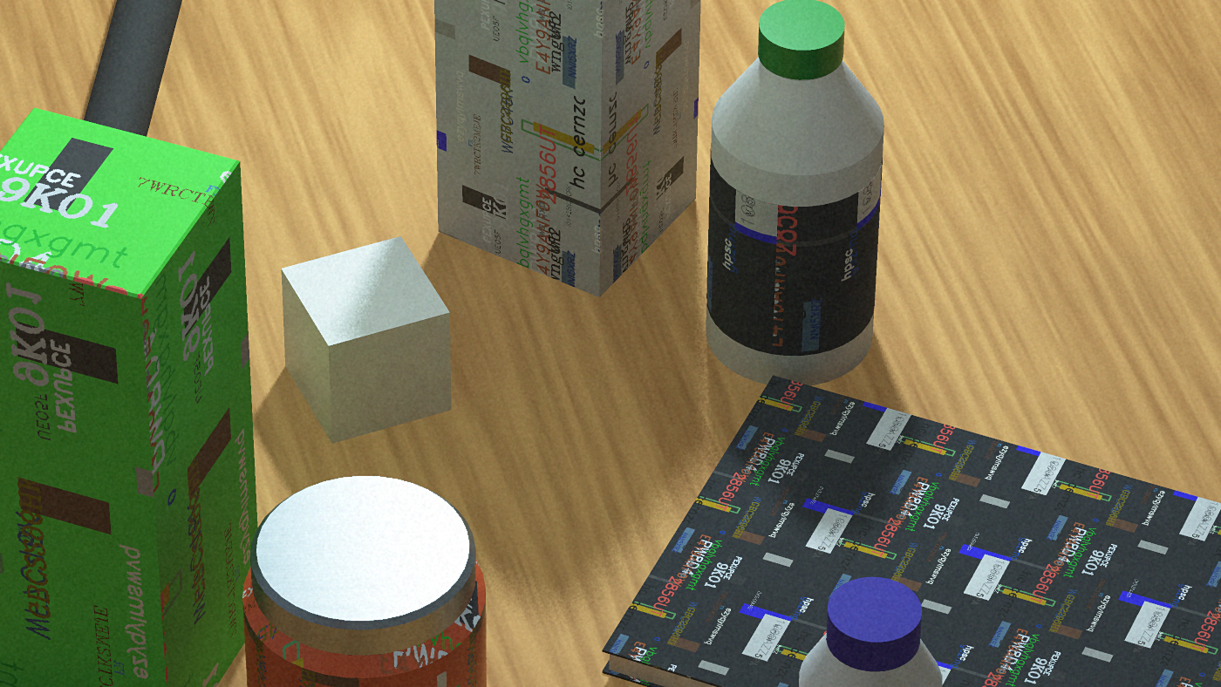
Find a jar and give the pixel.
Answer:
(364, 590)

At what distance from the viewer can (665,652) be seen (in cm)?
176.9

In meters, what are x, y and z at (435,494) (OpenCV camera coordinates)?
(-0.056, 0.048, 1.674)

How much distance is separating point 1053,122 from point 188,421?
46.2cm

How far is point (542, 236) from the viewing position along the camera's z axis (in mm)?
1924

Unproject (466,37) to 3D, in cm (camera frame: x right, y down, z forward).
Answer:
(-5.2, -11.0, 188.5)

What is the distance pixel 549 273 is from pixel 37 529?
0.982 feet

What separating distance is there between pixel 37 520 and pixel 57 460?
0.100 feet

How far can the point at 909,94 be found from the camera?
79.56 inches

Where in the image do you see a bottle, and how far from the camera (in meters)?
(794, 205), 1.834 meters

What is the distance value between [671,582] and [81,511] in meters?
0.223

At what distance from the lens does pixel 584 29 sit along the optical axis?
72.81 inches

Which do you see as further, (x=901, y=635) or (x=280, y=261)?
(x=280, y=261)

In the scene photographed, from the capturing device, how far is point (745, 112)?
1831mm

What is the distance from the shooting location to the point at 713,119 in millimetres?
1848

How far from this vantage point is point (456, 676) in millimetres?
1658

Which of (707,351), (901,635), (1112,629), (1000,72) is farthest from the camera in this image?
(1000,72)

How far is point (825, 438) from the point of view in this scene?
1852mm

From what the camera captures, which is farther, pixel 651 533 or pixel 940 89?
pixel 940 89
